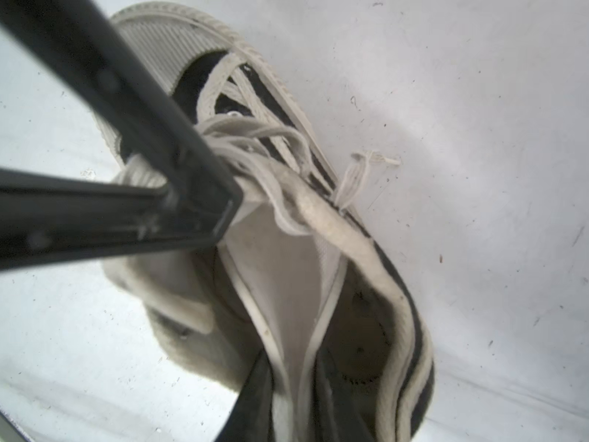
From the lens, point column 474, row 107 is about 16.4 centimeters away.
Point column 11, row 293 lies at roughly 18.8 centimeters from the camera.
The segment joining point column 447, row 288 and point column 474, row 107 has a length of 11.4 centimeters.
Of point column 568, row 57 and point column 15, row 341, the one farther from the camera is point column 15, row 341.
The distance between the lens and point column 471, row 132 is 16.4 centimeters.
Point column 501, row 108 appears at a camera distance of 16.3 centimeters.
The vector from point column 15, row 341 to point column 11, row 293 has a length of 3.5 centimeters.
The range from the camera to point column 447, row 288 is 16.5 centimeters.
